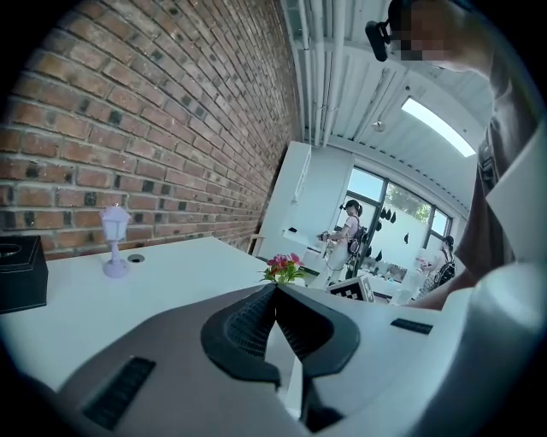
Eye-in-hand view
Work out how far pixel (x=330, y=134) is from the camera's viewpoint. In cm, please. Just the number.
231.2

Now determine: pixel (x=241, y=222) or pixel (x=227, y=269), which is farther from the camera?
pixel (x=241, y=222)

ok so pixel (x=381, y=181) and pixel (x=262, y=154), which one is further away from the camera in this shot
pixel (x=381, y=181)

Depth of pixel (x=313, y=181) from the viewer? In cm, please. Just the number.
249.8

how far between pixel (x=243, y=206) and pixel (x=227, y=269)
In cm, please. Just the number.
67.1

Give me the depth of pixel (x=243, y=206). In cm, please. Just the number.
108.2

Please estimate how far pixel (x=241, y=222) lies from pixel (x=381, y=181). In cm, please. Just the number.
318.4

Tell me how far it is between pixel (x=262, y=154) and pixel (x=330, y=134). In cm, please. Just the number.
216.5

